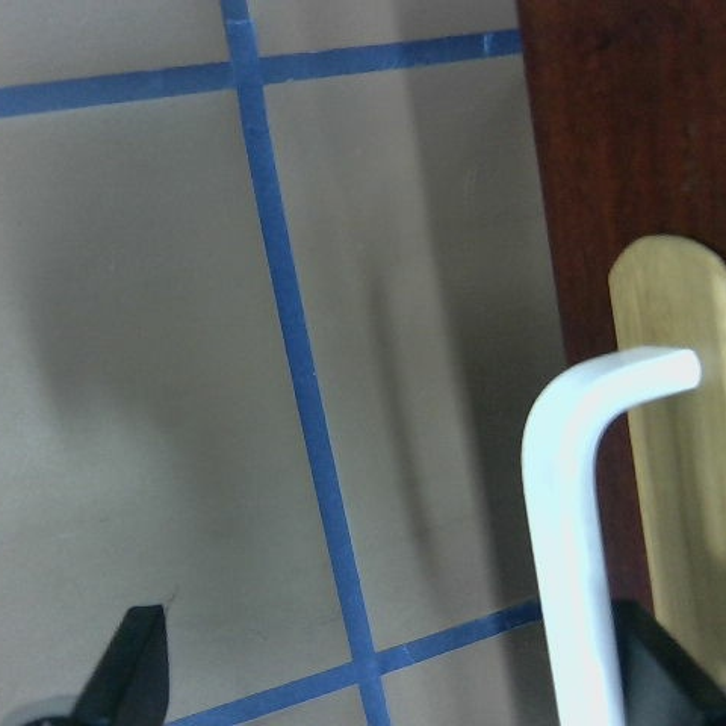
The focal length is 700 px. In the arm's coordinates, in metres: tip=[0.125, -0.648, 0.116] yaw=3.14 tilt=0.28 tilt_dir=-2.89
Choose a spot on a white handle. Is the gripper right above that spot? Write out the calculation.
White handle: at (570, 415)
Going straight down, the gripper lands at: (276, 502)
Error right in the image ≈ 0.028 m
Error up in the image ≈ 0.049 m
Image right, in the arm's axes = (cos(yaw), sin(yaw)) = (cos(3.14), sin(3.14)) = (-1.000, 0.002)
Image up, in the arm's axes = (-sin(yaw), cos(yaw)) = (-0.002, -1.000)
Move = error right · image right + error up · image up = 0.028 · (-1.000, 0.002) + 0.049 · (-0.002, -1.000) = (-0.028, -0.049) m
Target = tip + move = (0.125, -0.648) + (-0.028, -0.049) = (0.097, -0.697) m
Length of the move = √((-0.028)² + (-0.049)²) = 0.056 m
Lined up (within 0.02 m)? 0.056 ≥ 0.02, so no
